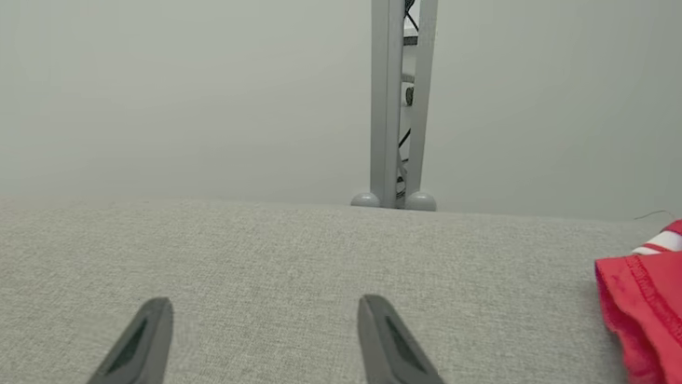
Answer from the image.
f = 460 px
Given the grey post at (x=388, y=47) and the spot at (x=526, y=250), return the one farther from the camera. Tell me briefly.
The grey post at (x=388, y=47) is more distant.
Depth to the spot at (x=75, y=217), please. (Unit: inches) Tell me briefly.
It's about 13.7 inches away.
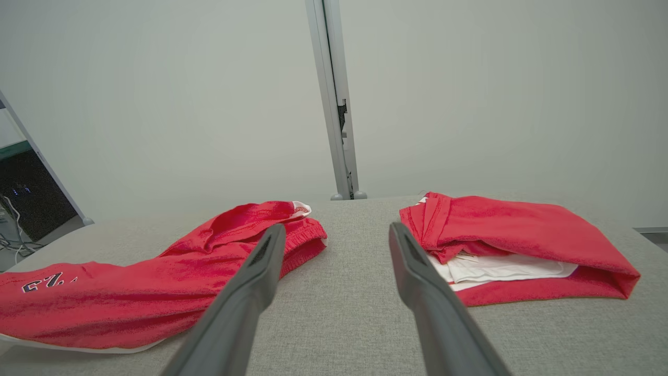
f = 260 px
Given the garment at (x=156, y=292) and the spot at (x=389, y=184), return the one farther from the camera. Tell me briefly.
The spot at (x=389, y=184) is more distant.
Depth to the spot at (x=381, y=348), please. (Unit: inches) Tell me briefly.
It's about 8.4 inches away.
